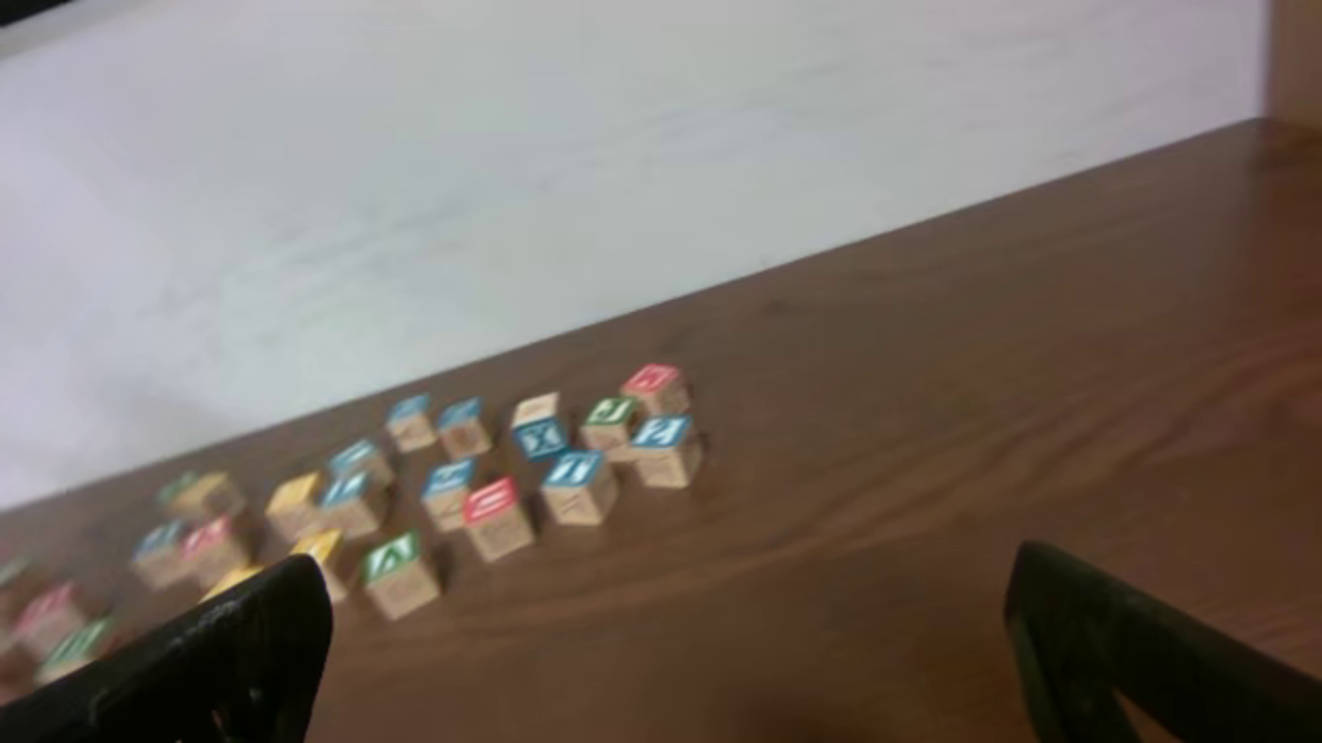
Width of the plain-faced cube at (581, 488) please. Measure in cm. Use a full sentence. The plain-faced cube at (581, 488) measures 4.2 centimeters across.
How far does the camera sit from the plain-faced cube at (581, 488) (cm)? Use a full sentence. The camera sees the plain-faced cube at (581, 488) at a depth of 37.1 centimeters.
